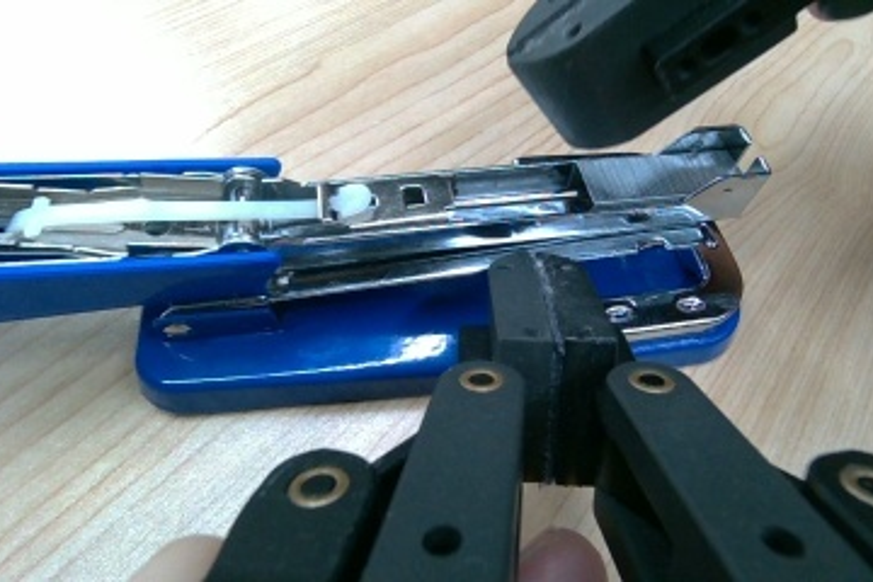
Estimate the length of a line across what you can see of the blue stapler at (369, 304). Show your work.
True span ≈ 4.4 cm
Edges: (363, 177), (375, 397)
Span in the image = √((375 - 363)² + (397 - 177)²) = 220 px
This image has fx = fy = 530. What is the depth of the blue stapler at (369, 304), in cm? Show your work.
Depth = focal length · true span / span in the image = 530 · 4.4 / 220 = 10.6 cm
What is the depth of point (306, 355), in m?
0.104
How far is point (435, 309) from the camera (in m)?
0.112
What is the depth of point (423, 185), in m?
0.104
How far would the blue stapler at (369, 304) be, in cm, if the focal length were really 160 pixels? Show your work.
Depth = focal length · true span / span in the image = 160 · 4.4 / 220 = 3.2 cm
